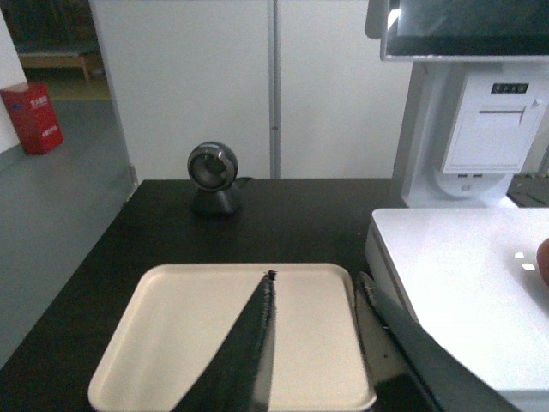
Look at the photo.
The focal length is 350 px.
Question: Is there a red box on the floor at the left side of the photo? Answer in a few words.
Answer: Yes, there is

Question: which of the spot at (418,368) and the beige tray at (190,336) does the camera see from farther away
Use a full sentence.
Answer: Of the pair the spot at (418,368) and the beige tray at (190,336), the one farther out is the beige tray at (190,336).

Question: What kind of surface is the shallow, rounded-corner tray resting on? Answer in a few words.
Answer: On a black tabletop

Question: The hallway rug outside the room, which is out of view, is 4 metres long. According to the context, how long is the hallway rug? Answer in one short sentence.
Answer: The hallway rug is 4 metres long.

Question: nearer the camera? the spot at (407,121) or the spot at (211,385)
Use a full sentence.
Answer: Between the spot at (407,121) and the spot at (211,385), the one more in the foreground is the spot at (211,385).

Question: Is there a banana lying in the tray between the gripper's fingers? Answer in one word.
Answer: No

